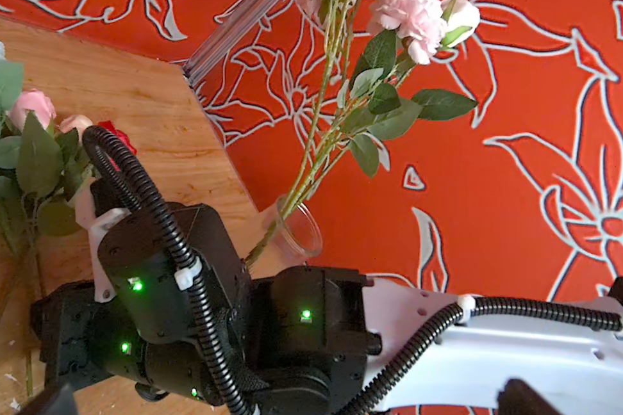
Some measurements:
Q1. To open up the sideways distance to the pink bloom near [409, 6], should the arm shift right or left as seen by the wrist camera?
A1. left

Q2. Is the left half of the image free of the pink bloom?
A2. yes

